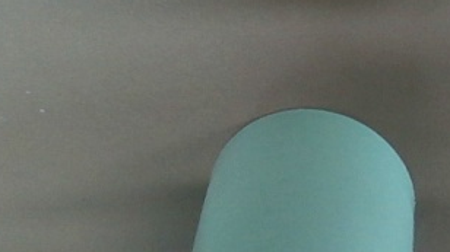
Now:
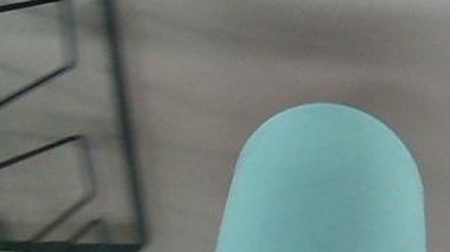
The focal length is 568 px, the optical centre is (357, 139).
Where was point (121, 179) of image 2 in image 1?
out of view
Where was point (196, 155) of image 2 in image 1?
out of view
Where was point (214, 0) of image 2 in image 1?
out of view
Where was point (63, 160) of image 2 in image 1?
out of view
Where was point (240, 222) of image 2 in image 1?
moved
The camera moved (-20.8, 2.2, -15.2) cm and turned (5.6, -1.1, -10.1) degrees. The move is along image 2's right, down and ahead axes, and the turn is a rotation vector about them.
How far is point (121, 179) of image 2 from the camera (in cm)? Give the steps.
In image 1: out of view, so can't triangulate
Estimated depth ≈ 38.4 cm
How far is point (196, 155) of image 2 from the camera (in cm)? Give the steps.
In image 1: out of view, so can't triangulate
Estimated depth ≈ 37.4 cm
